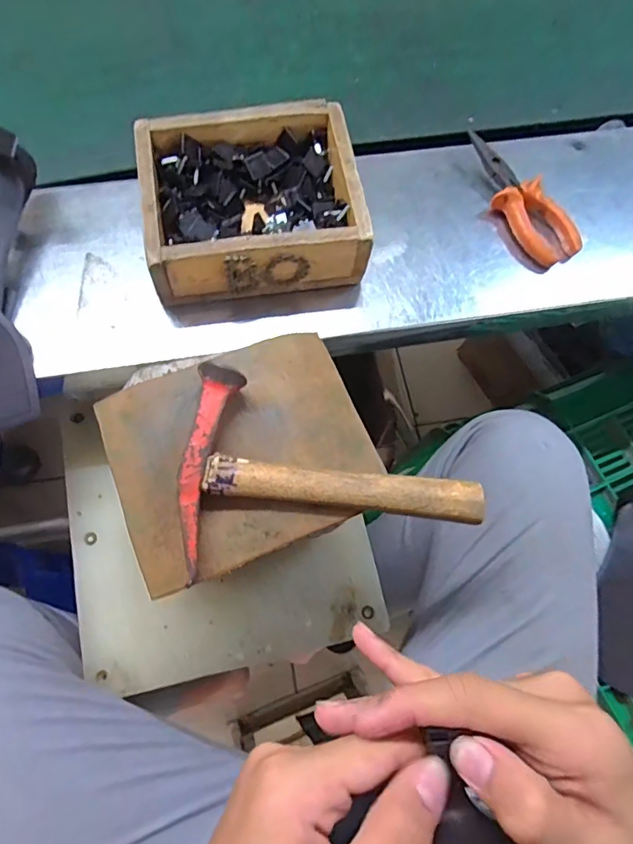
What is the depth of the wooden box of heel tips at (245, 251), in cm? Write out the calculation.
Edge pixels: (142, 219), (365, 193)
Physical size across the line of sight: about 19.7 cm
Apparent size = sqrt((365 - 142)^2 + (219 - 193)^2) = 225 px
Focal length: about 500 px
Distance = focal length * physical size / apparent size = 500 * 19.7 / 225 = 43.8 cm
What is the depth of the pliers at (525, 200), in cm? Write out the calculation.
Edge pixels: (469, 129), (572, 258)
Physical size across the line of sight: about 15.7 cm
Apparent size = sqrt((572 - 469)^2 + (258 - 129)^2) = 165 px
Distance = focal length * physical size / apparent size = 500 * 15.7 / 165 = 47.6 cm
